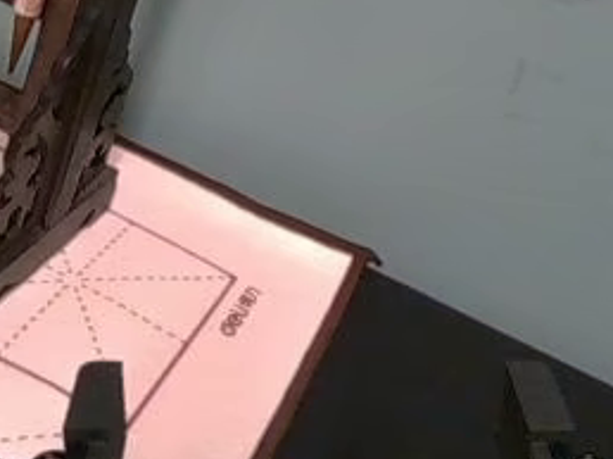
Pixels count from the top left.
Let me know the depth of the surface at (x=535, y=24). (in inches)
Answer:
approx. 15.1 inches
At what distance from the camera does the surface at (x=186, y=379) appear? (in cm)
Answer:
approx. 33.6 centimeters
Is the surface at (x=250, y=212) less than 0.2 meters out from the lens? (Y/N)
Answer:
N
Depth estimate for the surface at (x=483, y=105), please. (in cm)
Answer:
approx. 40.5 centimeters
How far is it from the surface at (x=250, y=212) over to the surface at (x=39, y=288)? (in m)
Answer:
approx. 0.117 meters
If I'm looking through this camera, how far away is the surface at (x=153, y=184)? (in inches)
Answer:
approx. 16.6 inches
